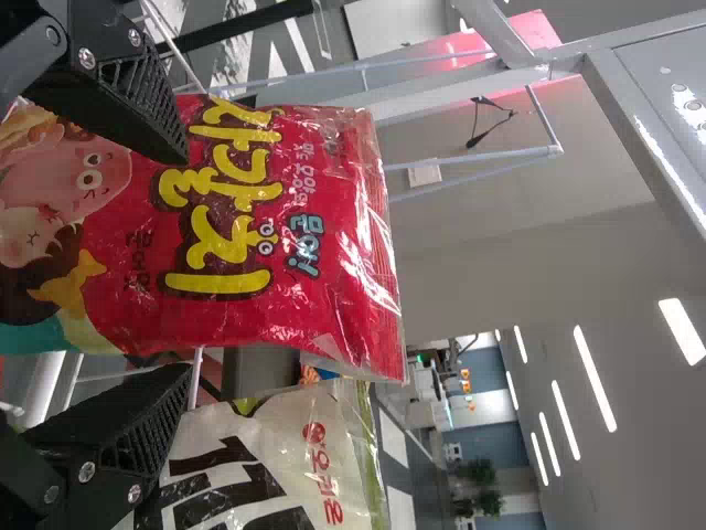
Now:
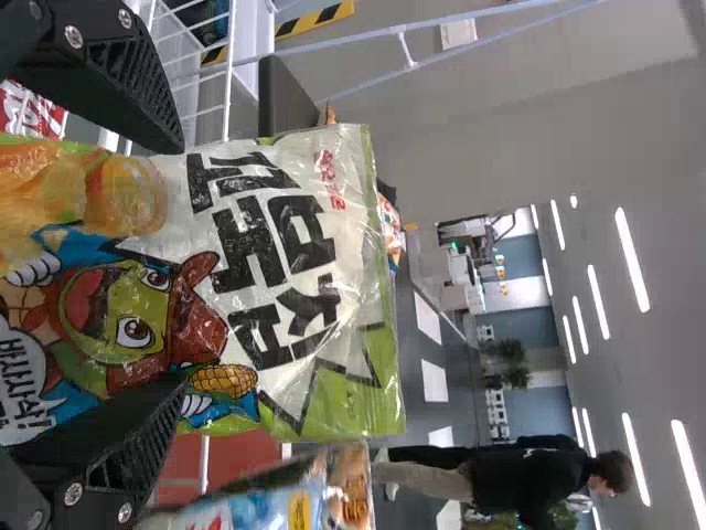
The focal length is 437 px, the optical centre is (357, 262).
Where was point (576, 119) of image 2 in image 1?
[537, 255]
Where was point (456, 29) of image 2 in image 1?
[422, 172]
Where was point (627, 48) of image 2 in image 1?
[577, 196]
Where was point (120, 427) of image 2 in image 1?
on the gripper
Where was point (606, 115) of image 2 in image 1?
[564, 252]
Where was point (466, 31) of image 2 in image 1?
[431, 173]
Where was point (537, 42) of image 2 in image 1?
[497, 186]
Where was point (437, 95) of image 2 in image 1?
[406, 229]
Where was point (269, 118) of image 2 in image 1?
hidden
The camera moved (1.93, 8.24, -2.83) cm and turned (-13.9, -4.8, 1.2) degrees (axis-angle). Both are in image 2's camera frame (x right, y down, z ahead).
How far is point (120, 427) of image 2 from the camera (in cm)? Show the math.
Match in image 1: it moves with the camera, so can't triangulate
Depth by eye ≈ 11.2 cm
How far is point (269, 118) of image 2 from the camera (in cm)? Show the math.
Match in image 1: hidden, so can't triangulate
Depth by eye ≈ 98.1 cm
